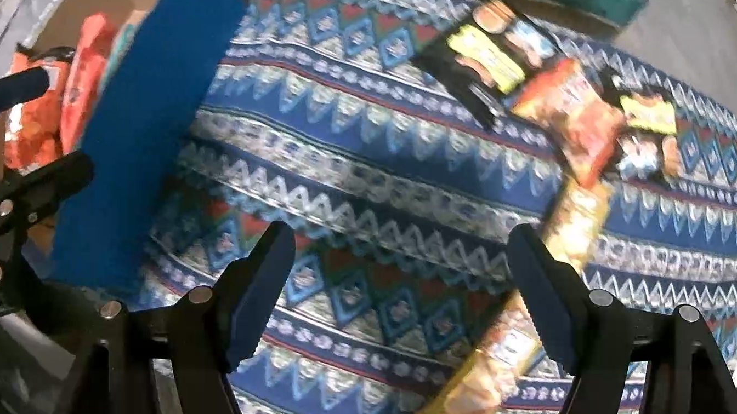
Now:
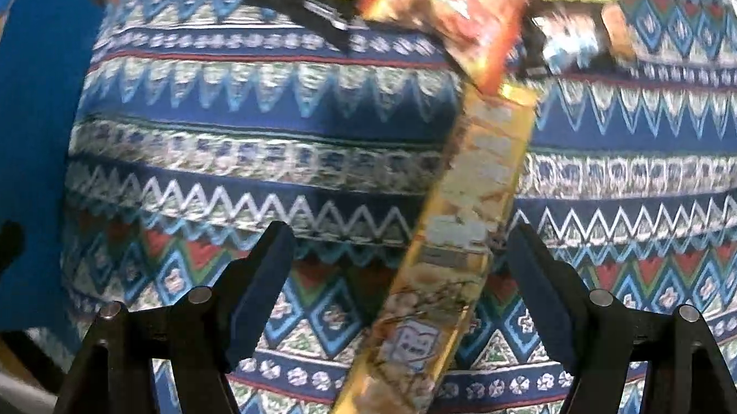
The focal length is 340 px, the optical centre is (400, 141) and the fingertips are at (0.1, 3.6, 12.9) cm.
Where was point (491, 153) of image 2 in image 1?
[580, 228]
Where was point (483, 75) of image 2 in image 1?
[585, 175]
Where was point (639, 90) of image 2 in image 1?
[672, 199]
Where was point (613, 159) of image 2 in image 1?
[646, 246]
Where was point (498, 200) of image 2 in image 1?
[578, 259]
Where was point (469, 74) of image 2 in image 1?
[575, 171]
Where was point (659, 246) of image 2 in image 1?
[664, 312]
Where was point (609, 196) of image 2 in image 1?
[638, 271]
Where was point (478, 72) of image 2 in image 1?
[582, 172]
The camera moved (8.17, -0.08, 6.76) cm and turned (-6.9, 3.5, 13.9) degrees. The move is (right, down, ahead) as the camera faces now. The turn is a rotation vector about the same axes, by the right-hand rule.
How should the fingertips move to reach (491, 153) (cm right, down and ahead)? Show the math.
Same point in image 1: (580, 228)
Lens distortion: too large to triangulate
Depth by eye ≈ 16.3 cm
Right of the camera = (x − centre x) × depth ÷ focal length = (491 − 400) × 16.3 ÷ 340 = 4.4 cm
Down from the camera = (y − centre y) × depth ÷ focal length = (153 − 141) × 16.3 ÷ 340 = 0.6 cm
From the fingertips = (right, down, depth) − fingertips = (4.4, 0.6, 16.3) − (0.1, 3.6, 12.9) = (4.3, -3.0, 3.4) cm
Would the fingertips close on that exact spot? no
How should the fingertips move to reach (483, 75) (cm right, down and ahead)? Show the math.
Same point in image 1: (585, 175)
Lens distortion: too large to triangulate
Depth by eye ≈ 16.9 cm
Right of the camera ≈ 4.3 cm
Down from the camera ≈ -3.4 cm
From the fingertips = (right, down, depth) − fingertips = (4.3, -3.4, 16.9) − (0.1, 3.6, 12.9) = (4.2, -7.0, 4.0) cm
Would the fingertips close on that exact spot? no
